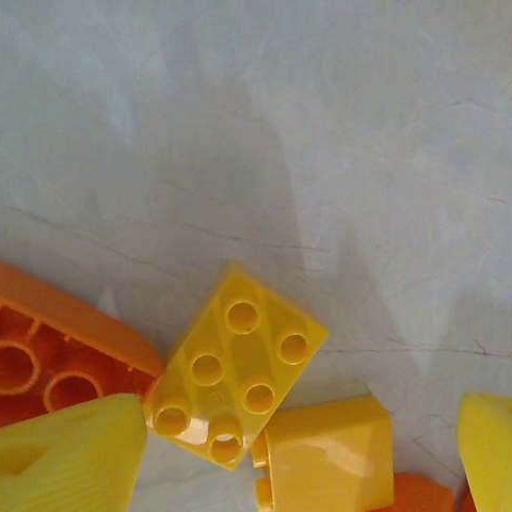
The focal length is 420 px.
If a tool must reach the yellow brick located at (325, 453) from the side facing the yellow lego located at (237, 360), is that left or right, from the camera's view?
left

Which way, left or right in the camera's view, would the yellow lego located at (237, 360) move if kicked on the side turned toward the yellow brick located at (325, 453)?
left

